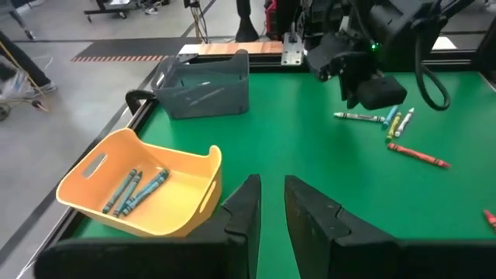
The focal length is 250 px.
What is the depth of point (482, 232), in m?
0.314
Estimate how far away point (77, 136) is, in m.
1.915
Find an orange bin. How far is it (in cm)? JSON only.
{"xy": [180, 209], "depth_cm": 37.9}
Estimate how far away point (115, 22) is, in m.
3.594
